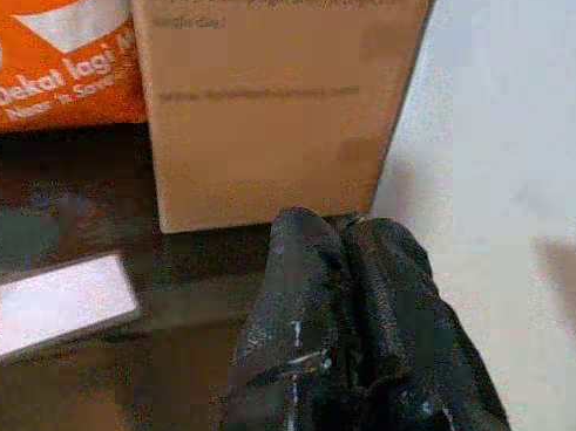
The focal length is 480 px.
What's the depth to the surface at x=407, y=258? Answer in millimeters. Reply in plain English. I'd say 78 mm.
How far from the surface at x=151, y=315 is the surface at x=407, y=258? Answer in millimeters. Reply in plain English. Approximately 277 mm.
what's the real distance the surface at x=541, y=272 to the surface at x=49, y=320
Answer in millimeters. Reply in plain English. That's roughly 290 mm.
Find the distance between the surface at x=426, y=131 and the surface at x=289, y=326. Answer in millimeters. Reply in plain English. Looks like 278 mm.
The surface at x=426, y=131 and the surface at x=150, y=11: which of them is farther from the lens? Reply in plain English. The surface at x=426, y=131.
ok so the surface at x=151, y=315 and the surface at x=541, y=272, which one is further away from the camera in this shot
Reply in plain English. the surface at x=151, y=315
